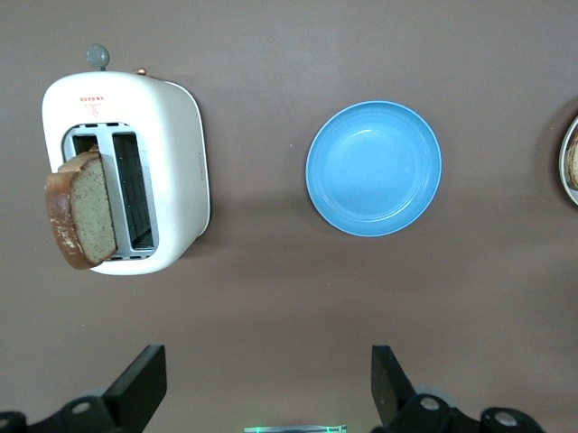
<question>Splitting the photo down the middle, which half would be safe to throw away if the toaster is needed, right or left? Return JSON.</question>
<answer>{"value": "right"}</answer>
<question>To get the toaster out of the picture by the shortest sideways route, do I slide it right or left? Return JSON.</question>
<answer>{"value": "left"}</answer>
